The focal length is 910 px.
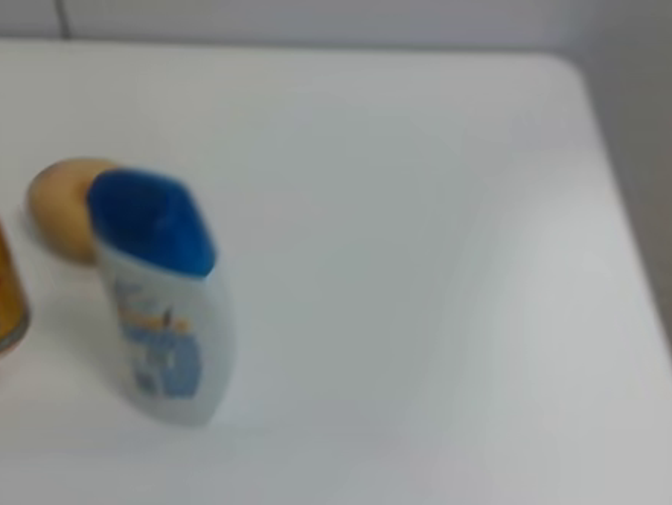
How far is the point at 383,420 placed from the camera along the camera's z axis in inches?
19.85

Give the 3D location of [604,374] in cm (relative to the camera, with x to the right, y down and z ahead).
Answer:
(15.4, 7.0, 53.4)

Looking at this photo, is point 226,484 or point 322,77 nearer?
point 226,484

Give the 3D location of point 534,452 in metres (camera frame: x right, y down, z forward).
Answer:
(0.107, 0.108, 0.497)

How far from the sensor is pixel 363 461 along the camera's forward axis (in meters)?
0.488

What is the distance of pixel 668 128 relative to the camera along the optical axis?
2.663ft

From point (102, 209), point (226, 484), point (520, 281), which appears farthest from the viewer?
point (520, 281)

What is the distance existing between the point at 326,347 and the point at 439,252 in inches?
4.11

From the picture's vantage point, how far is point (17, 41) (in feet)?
2.262

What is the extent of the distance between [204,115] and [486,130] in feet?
0.663

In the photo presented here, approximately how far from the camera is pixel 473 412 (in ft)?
1.678

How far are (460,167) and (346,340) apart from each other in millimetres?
171

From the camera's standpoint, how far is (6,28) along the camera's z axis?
684 mm

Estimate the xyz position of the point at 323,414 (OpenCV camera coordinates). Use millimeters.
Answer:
(-7, 89, 505)

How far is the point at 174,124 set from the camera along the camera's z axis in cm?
64.9

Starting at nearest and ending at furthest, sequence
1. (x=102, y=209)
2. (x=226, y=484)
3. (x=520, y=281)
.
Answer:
(x=102, y=209) < (x=226, y=484) < (x=520, y=281)

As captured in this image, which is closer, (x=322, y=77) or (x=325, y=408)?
(x=325, y=408)

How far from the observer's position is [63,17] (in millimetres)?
678

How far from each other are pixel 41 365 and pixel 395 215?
0.241m

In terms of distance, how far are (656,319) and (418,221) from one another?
15.7 cm

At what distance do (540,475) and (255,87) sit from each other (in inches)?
13.77

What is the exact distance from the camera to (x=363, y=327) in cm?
54.5

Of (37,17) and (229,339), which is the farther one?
(37,17)
